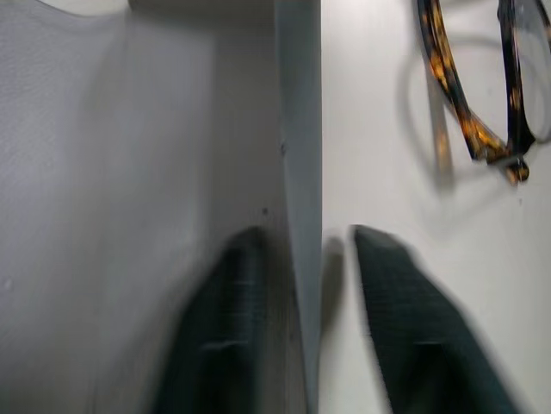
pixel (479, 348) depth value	0.063 m.
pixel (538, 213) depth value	0.118 m.
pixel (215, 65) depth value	0.114 m.
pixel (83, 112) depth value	0.106 m.
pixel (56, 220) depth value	0.096 m.
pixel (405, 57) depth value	0.125 m.
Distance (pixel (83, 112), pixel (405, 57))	0.113 m.
